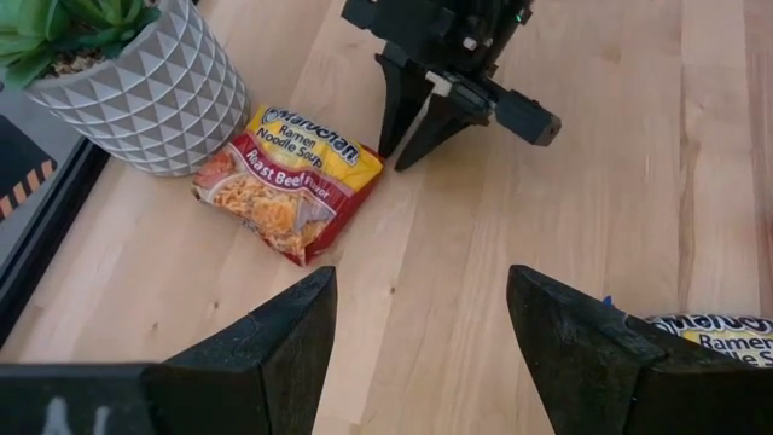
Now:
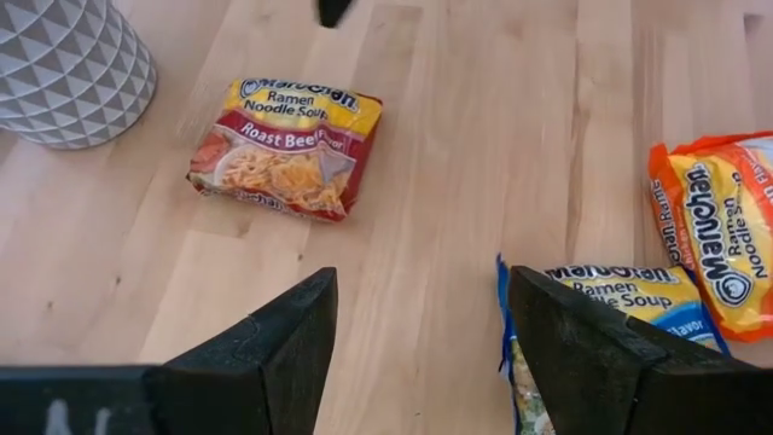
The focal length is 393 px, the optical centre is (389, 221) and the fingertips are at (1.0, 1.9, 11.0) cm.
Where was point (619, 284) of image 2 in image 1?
[754, 339]
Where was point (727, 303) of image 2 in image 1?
out of view
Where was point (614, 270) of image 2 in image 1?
[744, 321]
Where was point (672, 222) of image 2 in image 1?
out of view
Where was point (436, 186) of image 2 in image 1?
[532, 220]
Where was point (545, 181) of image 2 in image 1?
[651, 216]
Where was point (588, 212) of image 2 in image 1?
[703, 250]
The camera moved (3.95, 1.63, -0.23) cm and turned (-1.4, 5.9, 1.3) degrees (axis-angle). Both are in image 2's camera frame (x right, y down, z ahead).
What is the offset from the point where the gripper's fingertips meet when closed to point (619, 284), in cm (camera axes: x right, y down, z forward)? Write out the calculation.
Match in image 1: (754, 339)
Lens distortion: small
Without the rotation = (754, 339) rotated by (1.4, -5.9, -1.3) degrees = (685, 312)
Shift in x = 685 − 619 = 66 px
Pixels from centre = 685 − 389 = 296 px
Depth = (focal length × move right − pixels from centre × move ahead) ÷ shift = (393 × 3.95 − 296 × (-0.23)) ÷ 66 = (1552.35 − (-68.08)) ÷ 66 = 1620.43 ÷ 66 = 24.6 cm
Right of the camera ≈ 14.6 cm
Down from the camera ≈ 4.0 cm
From the fingertips = (right, down, depth) − fingertips = (14.6, 4.0, 24.6) − (1.0, 1.9, 11.0) = (13.6, 2.1, 13.6) cm
Would the fingertips close on that exact spot? no
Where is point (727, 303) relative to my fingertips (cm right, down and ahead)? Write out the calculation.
Match in image 1: out of view, so can't triangulate
Depth ≈ 23.9 cm
Right of the camera ≈ 20.9 cm
Down from the camera ≈ 5.1 cm
From the fingertips = (right, down, depth) − fingertips = (20.9, 5.1, 23.9) − (1.0, 1.9, 11.0) = (19.9, 3.2, 12.9) cm
Would the fingertips close on that exact spot? no
